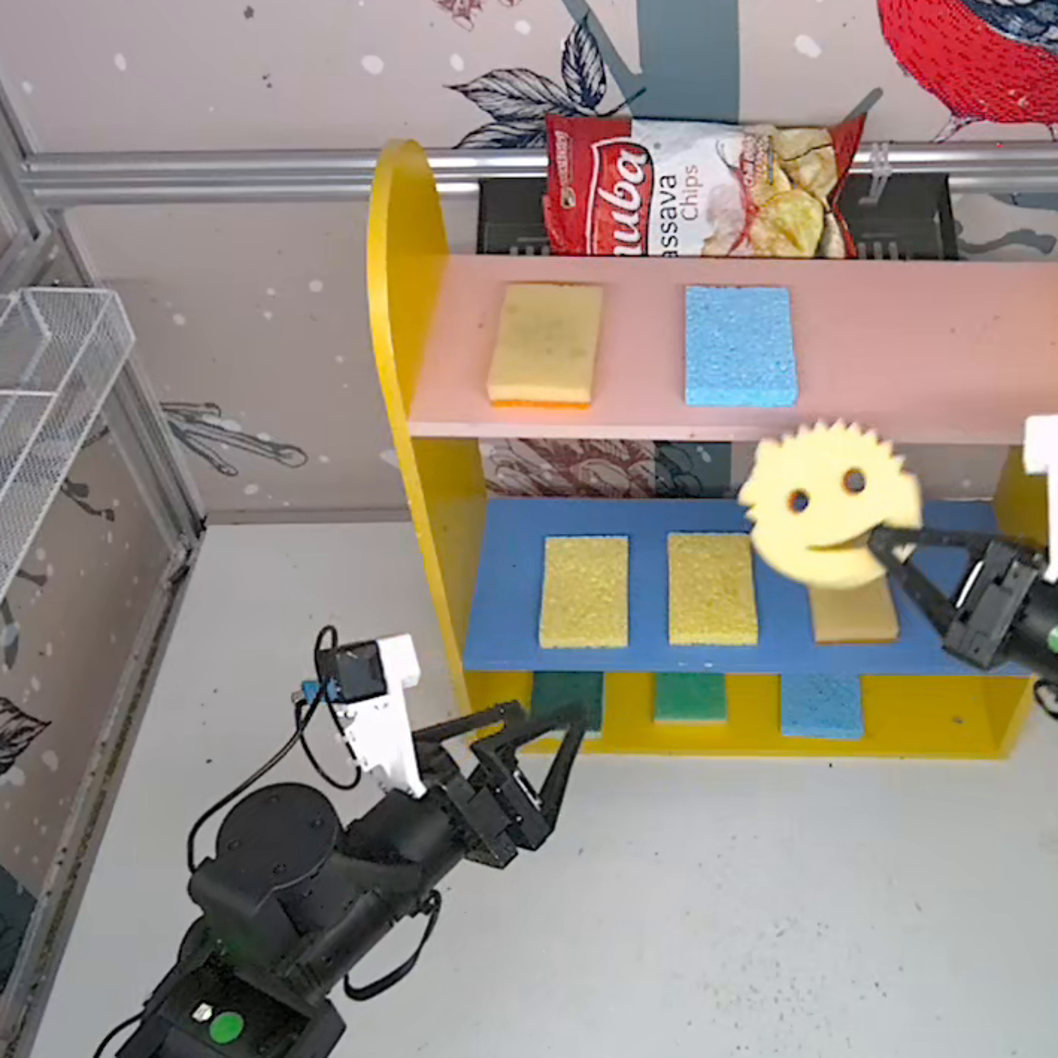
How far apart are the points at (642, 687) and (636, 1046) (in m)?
0.332
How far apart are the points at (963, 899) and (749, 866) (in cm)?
18.6
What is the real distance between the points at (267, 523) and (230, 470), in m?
0.071
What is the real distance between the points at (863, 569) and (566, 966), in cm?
45.6
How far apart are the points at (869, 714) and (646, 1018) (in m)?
0.351
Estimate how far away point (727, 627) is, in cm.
92.8
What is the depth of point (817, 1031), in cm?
86.9
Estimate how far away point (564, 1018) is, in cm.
87.2
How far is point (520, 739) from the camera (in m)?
0.606
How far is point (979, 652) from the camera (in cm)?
58.0
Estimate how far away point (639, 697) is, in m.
1.045
